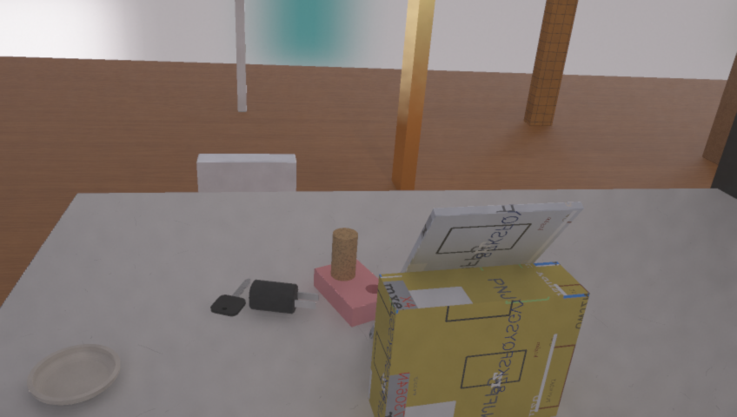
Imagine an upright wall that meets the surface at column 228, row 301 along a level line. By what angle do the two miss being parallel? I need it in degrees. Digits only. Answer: 90
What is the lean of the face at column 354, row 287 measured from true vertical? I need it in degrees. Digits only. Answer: 90
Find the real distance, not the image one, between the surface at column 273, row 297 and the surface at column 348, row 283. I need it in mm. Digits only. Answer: 67
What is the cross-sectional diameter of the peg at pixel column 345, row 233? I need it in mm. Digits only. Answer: 22
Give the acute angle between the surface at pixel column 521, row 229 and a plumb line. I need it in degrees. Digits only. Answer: 32
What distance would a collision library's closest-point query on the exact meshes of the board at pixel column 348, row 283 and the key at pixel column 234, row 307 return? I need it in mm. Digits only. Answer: 58
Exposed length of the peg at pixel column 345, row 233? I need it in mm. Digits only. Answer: 42
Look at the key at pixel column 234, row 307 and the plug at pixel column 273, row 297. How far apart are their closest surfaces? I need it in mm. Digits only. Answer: 6
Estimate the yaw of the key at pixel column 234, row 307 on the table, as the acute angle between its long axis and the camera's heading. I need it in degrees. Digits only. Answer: 12
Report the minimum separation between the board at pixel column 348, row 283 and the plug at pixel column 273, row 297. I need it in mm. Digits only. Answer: 13
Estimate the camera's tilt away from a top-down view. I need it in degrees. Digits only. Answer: 65
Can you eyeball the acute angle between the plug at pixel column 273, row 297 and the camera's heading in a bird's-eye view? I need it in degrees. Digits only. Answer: 86
